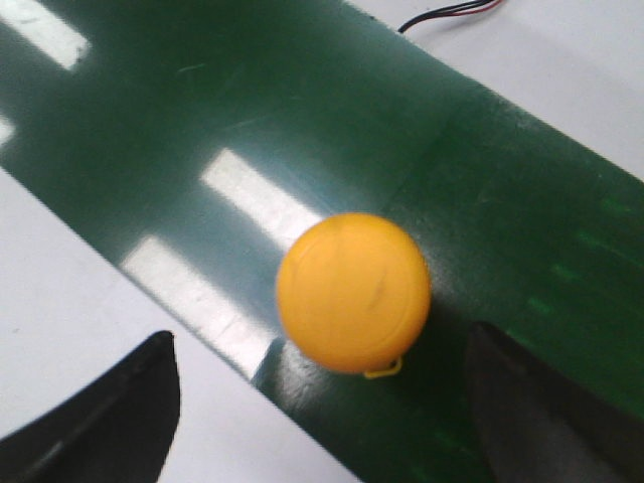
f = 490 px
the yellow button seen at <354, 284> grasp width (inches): 1.5
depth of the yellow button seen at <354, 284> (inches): 4.7
